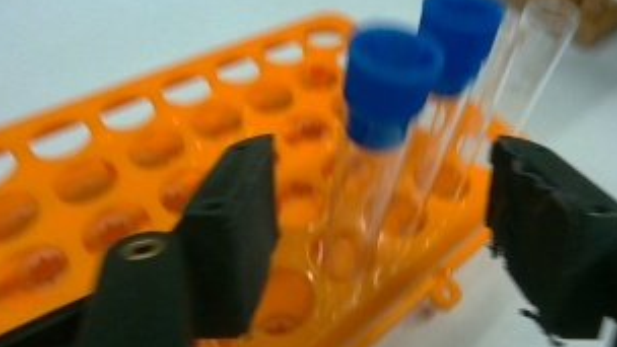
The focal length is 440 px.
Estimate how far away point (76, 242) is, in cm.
12.0
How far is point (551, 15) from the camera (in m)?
0.123
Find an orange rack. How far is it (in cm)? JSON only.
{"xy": [82, 177], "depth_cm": 13.7}
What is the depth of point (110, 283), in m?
0.060
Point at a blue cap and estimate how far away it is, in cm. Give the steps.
Position in the image: (394, 63)
Opposite edges: (382, 147), (399, 31)
Apparent span = √((399 − 382)² + (147 − 31)²) = 117 px
True span ≈ 2.1 cm
Distance from the camera = focal length × true span ÷ apparent span = 440 × 2.1 ÷ 117 = 7.9 cm
